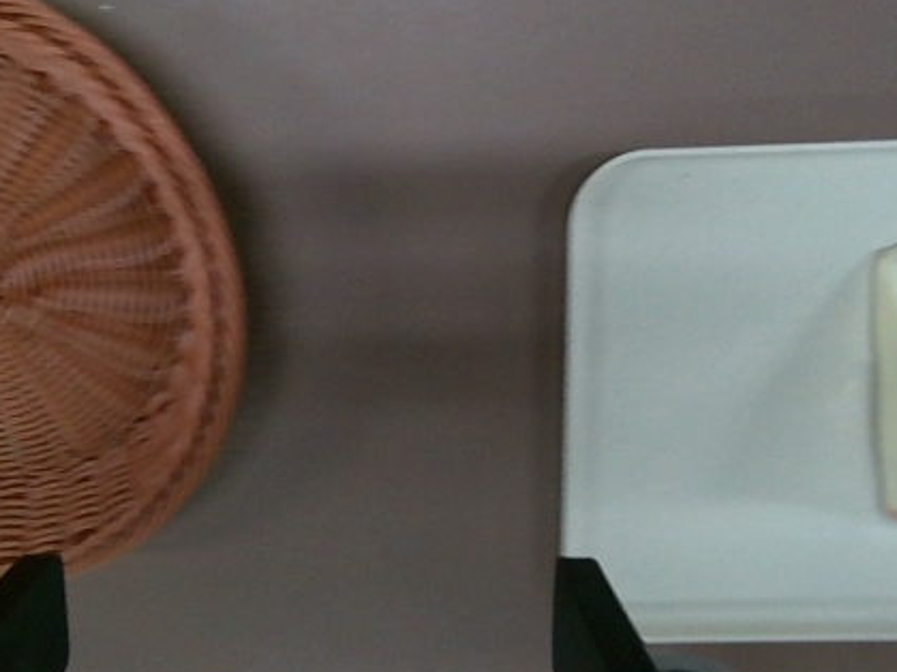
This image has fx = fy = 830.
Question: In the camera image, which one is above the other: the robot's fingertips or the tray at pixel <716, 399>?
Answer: the tray at pixel <716, 399>

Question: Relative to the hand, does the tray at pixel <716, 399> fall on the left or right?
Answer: right

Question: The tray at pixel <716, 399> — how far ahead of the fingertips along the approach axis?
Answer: 9.7 inches

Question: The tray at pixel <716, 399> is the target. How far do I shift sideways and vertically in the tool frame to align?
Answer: right 7.2 inches, down 1.5 inches

